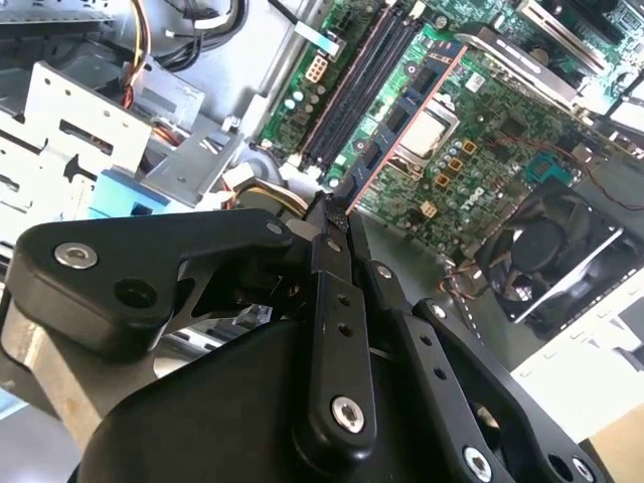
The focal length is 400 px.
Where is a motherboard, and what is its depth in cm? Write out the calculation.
Location: (450, 105)
Edge pixels: (265, 128), (595, 128)
Apparent size = 595 - 265 = 330 px
True size ~ 25.5 cm
Depth = focal length * true size / apparent size = 400 * 25.5 / 330 = 30.9 cm
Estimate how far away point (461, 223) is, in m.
0.40
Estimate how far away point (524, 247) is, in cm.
30.7
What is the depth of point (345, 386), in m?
0.07
